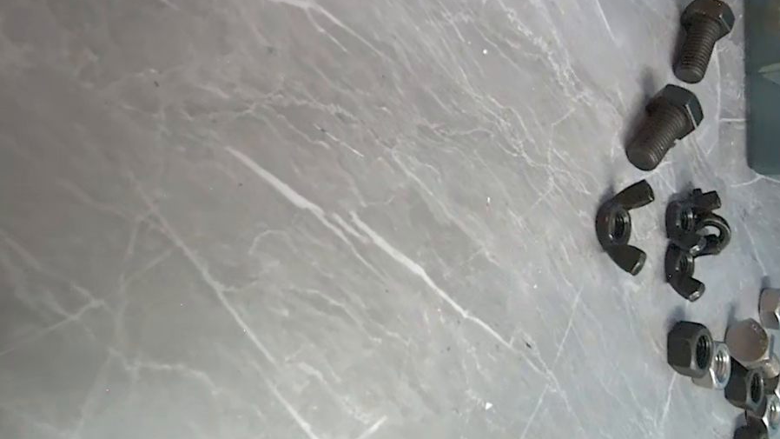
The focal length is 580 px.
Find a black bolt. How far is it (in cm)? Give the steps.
Pixel: (709, 20)
Opposite edges: (674, 74), (719, 0)
Size in the image = sqrt((719 - 674)**2 + (74 - 0)**2) = 87 px
Real size ~ 4.4 cm
Distance = focal length * real size / size in the image = 580 * 4.4 / 87 = 29.3 cm
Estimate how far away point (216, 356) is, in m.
0.15
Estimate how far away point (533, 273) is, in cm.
23.4
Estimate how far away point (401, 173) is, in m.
0.19
